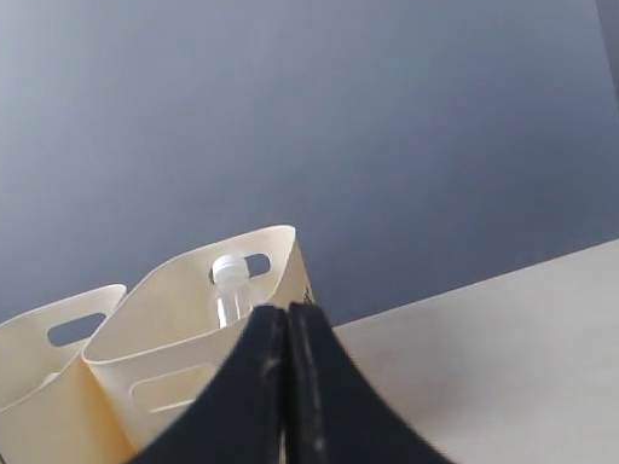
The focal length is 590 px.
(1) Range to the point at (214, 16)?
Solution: approximately 90.0 centimetres
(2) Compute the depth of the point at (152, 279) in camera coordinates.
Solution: approximately 65.9 centimetres
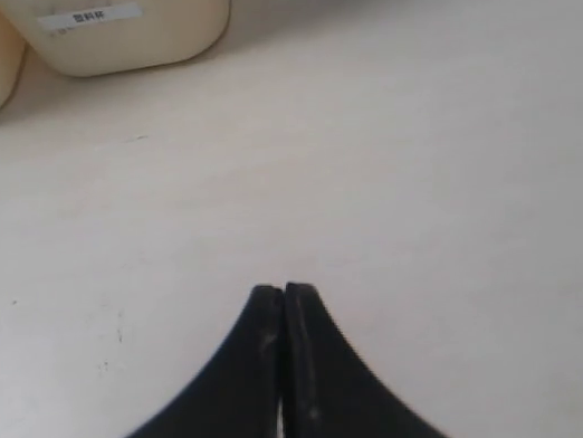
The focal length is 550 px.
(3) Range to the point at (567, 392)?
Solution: approximately 25.3 centimetres
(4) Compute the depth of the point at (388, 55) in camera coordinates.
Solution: approximately 38.0 centimetres
